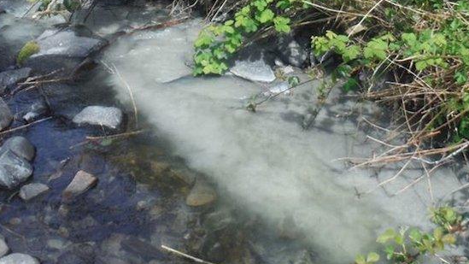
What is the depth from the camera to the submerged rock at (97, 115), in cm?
398.6
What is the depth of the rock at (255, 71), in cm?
433.2
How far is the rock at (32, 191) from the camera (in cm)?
346.7
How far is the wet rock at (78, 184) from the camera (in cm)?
349.4
